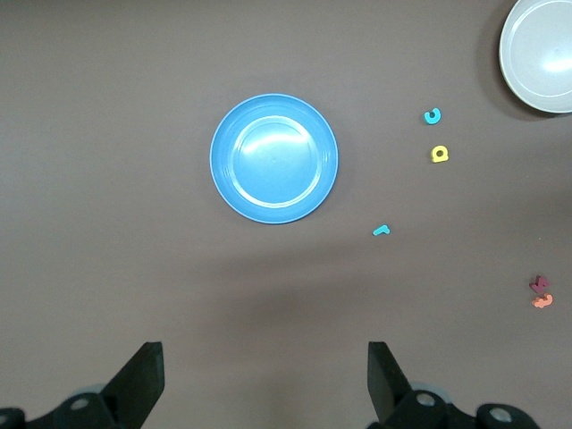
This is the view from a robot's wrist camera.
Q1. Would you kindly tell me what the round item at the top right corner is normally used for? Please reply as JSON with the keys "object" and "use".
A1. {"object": "plate", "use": "serving or holding food"}

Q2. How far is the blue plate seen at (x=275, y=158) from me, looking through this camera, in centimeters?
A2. About 54.7 cm

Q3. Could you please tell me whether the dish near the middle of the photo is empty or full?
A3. It is empty.

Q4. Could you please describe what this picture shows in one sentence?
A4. Seen from above, two plates and a handful of small colourful pieces lie on a plain greyish-brown surface, with two dark gripper fingers at the bottom edge.

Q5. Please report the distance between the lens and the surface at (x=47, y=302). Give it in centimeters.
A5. About 58.5 cm

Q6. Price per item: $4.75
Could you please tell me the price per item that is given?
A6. The price given is $4.75 per item.

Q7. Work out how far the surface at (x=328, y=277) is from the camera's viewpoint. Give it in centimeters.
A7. About 57.9 cm

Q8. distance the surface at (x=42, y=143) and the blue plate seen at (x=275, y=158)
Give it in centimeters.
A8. About 37.6 cm

